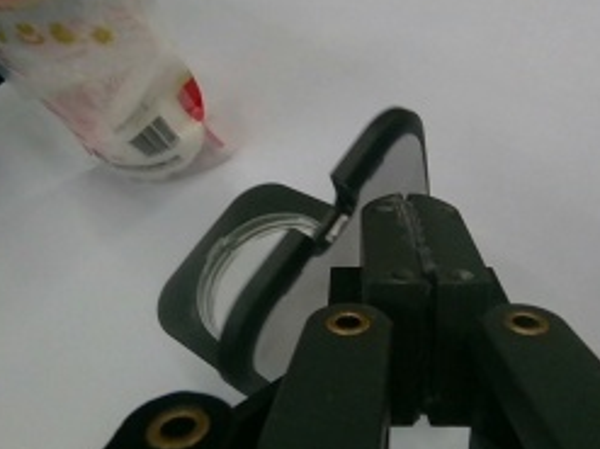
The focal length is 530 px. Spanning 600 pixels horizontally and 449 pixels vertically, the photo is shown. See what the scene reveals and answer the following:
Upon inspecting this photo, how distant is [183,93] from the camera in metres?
0.324

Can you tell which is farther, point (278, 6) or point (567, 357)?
point (278, 6)

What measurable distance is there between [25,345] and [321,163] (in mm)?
208

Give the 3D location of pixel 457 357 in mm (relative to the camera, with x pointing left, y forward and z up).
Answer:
(-24, 79, -20)

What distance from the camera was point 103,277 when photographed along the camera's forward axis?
0.343 m

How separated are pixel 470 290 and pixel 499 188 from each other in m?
0.214

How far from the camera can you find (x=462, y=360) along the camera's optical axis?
7.9cm

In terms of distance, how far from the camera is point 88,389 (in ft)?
0.993

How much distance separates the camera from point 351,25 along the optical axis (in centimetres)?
39.5

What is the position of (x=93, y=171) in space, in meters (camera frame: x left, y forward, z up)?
(0.148, 0.404, 0.039)

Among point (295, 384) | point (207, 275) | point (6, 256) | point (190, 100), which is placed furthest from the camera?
point (6, 256)

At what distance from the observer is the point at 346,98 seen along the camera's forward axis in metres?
0.354

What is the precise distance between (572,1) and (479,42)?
67 mm

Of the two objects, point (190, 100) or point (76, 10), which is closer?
point (76, 10)

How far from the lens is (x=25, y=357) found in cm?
33.2

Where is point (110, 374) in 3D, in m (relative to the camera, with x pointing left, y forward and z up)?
(0.101, 0.302, -0.082)

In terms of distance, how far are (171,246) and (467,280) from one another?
27.9 centimetres

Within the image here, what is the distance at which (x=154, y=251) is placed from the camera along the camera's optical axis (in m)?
0.341

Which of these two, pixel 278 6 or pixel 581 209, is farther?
pixel 278 6

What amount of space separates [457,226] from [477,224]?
0.589ft

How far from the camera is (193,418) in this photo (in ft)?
0.199

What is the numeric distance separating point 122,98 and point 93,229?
4.22 inches

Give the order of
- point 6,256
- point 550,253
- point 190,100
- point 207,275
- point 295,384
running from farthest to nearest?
point 6,256
point 190,100
point 550,253
point 207,275
point 295,384
